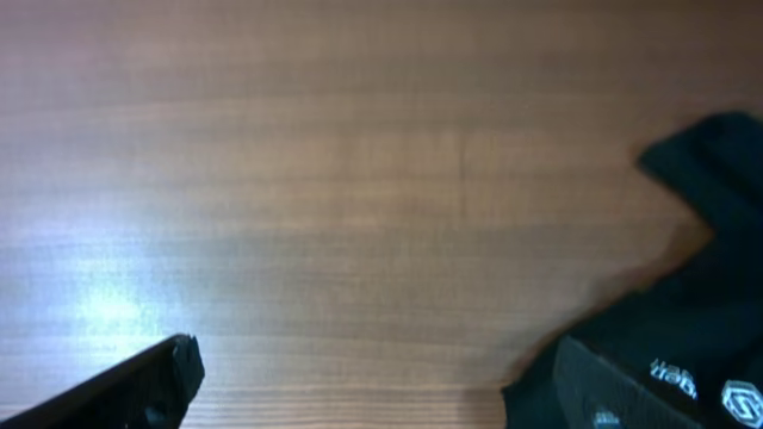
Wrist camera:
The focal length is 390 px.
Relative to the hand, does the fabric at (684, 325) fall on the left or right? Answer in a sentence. Measured against the claw, the fabric at (684, 325) lies right.
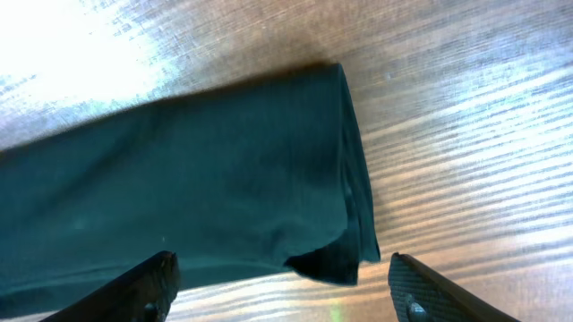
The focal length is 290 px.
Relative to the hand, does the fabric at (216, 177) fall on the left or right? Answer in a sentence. Measured against the claw, the fabric at (216, 177) lies left.
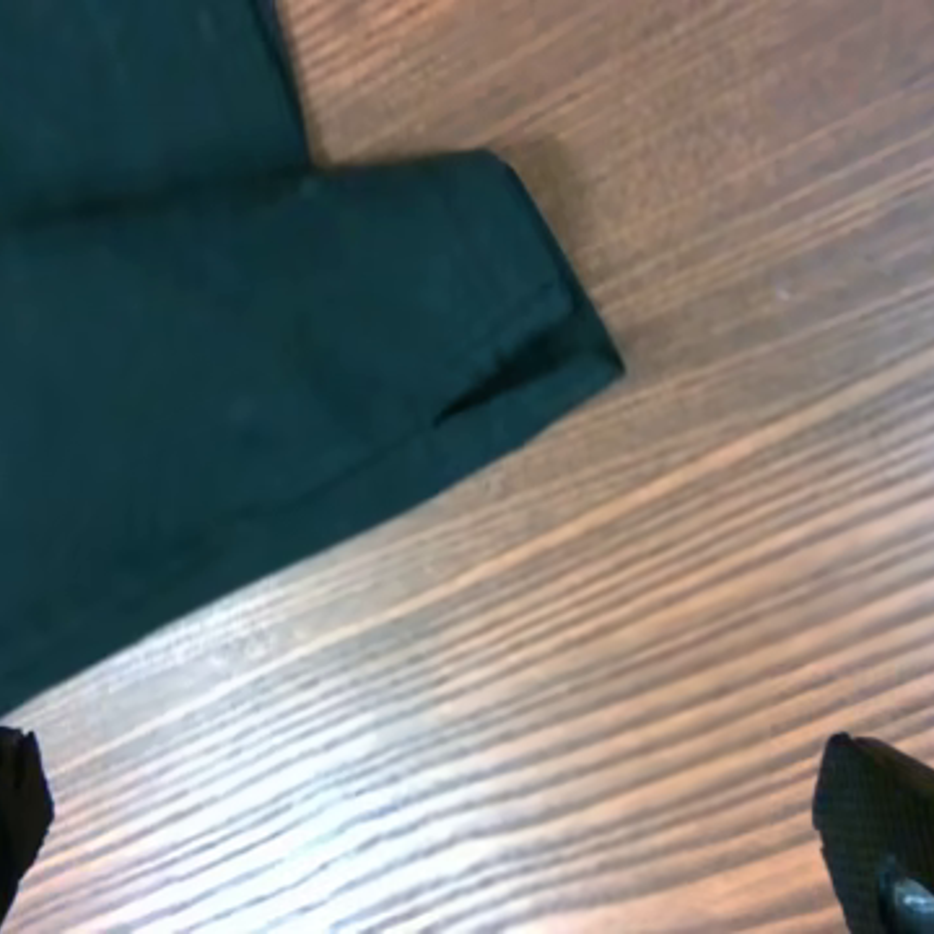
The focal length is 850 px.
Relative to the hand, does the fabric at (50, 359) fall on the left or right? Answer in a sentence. Measured against the claw, the fabric at (50, 359) lies left.
